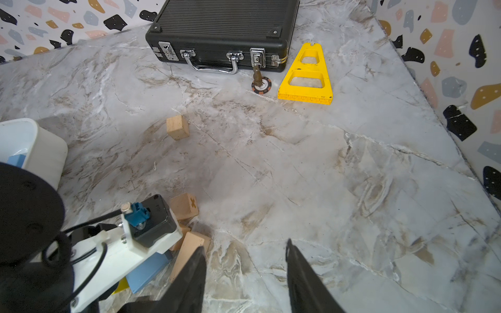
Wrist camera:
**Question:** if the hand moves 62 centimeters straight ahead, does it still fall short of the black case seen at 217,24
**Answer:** no

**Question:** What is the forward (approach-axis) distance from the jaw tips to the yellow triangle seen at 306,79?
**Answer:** about 30.7 centimeters

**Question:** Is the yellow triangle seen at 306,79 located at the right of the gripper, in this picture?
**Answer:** yes

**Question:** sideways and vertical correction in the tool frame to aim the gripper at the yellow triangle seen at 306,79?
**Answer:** right by 11.3 centimeters; up by 5.9 centimeters

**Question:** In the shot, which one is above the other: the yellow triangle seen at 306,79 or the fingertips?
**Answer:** the yellow triangle seen at 306,79

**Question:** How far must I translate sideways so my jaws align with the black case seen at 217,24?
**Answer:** left by 6.1 centimeters

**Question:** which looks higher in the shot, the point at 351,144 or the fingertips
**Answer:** the point at 351,144

